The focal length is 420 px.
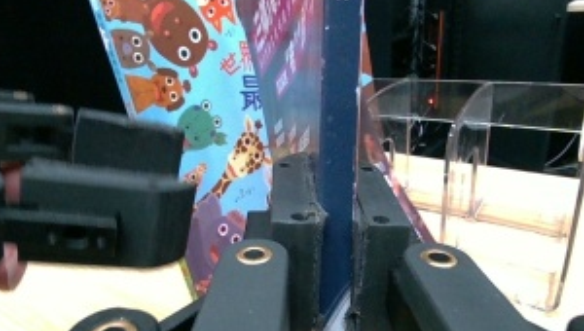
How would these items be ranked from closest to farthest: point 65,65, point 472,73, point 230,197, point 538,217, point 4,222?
point 4,222 → point 230,197 → point 538,217 → point 65,65 → point 472,73

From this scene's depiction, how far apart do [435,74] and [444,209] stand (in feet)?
5.92

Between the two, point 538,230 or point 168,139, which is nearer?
point 168,139

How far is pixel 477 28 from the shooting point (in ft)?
5.76

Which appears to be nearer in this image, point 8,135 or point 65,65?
point 8,135

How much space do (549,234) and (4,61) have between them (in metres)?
0.98

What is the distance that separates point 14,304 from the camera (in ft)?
1.17

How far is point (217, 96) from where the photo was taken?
0.30 m

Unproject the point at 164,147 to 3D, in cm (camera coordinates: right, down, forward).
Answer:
(-5.0, -0.7, 16.6)

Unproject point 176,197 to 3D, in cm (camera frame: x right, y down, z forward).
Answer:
(-2.8, 0.8, 10.3)

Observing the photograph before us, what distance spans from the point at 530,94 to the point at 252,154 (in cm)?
24.7

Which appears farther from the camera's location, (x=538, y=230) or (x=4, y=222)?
(x=538, y=230)

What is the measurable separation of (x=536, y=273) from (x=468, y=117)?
13.4 cm

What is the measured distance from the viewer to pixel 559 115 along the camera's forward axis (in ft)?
1.18

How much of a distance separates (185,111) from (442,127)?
1.93 metres

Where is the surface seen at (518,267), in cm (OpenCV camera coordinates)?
(18.2, 8.2, 33.7)

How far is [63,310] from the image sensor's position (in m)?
0.34

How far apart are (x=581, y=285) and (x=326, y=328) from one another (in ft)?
1.04

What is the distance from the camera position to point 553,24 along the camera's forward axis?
4.516ft

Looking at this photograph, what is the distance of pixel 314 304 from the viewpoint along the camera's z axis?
0.08 m

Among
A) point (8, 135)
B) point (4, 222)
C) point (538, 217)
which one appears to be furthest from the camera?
point (538, 217)

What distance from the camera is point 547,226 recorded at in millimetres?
385

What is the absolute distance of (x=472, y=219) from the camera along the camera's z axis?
40.7 centimetres
